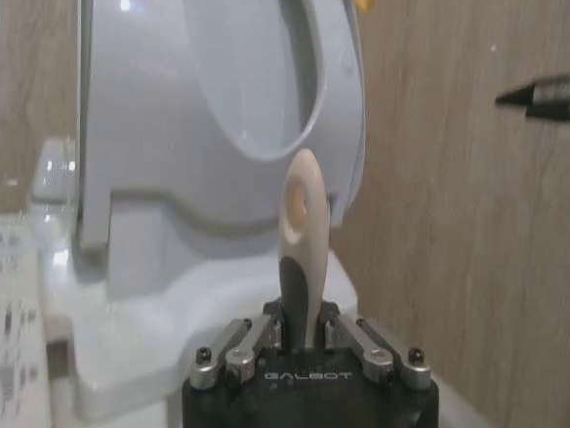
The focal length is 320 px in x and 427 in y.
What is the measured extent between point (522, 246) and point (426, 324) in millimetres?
233

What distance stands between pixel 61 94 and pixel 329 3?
1.560 feet

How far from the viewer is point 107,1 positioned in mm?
272

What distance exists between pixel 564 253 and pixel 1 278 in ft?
2.548

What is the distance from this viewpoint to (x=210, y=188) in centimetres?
36.5

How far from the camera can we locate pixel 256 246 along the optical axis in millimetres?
450

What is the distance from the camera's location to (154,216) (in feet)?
1.115

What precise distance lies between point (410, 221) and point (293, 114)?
41.8cm

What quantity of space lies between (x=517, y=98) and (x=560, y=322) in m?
0.419

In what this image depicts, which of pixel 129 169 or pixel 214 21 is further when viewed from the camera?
pixel 214 21

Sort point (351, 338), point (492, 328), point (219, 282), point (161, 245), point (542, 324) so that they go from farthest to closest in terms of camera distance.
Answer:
point (492, 328)
point (542, 324)
point (219, 282)
point (161, 245)
point (351, 338)

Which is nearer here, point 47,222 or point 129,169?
point 129,169

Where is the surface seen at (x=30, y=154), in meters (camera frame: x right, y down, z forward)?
(-0.430, -0.075, 0.539)

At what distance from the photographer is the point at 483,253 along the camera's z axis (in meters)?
0.636

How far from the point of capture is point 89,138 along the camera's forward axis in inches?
10.95

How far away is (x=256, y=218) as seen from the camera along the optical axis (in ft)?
1.391

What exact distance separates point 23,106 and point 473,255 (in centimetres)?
85.5

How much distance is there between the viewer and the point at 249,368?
12.2cm

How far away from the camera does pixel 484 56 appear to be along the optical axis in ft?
2.070

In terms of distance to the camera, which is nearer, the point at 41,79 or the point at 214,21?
the point at 214,21

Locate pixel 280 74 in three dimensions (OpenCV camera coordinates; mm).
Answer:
(-7, -154, 468)

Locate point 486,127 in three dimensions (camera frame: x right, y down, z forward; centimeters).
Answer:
(40.3, -13.0, 62.7)

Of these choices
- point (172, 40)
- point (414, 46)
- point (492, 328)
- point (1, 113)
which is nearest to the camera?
point (172, 40)
